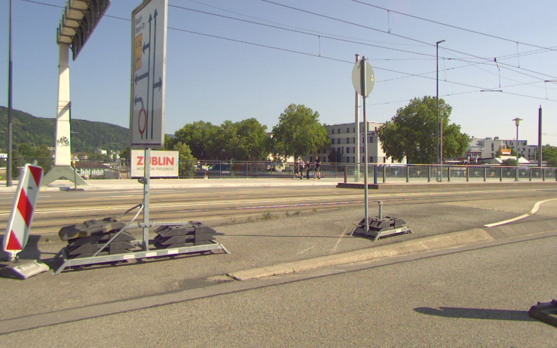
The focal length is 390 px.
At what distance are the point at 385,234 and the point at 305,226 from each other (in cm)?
143

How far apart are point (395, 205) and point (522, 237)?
10.8 ft

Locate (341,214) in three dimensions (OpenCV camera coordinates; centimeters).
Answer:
(139, 88, 906)

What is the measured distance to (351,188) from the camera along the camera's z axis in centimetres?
1717

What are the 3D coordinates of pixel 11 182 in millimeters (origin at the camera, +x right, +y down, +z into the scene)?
(-13738, 420, 19027)

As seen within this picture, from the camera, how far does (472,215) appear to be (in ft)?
31.0

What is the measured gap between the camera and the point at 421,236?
7054 millimetres

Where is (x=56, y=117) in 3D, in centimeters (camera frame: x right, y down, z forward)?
(-1151, -277, 1925)

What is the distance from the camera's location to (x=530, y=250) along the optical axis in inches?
274

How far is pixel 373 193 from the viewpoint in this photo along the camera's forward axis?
14.2 metres

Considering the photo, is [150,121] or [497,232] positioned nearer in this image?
[150,121]

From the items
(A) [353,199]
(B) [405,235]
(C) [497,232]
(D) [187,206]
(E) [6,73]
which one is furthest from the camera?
(E) [6,73]

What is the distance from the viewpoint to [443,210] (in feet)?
33.4

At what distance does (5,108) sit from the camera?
17.9 m

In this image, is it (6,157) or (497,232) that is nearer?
(497,232)

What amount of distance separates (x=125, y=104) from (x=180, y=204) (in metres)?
4.23

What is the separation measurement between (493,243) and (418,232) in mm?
1257

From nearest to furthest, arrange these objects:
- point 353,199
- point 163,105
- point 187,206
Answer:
1. point 163,105
2. point 187,206
3. point 353,199

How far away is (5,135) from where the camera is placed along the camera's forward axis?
1799 cm

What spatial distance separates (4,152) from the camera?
1796cm

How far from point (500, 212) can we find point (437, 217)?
2.23 m

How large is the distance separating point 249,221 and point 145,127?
338cm

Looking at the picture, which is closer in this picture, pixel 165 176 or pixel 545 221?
pixel 545 221
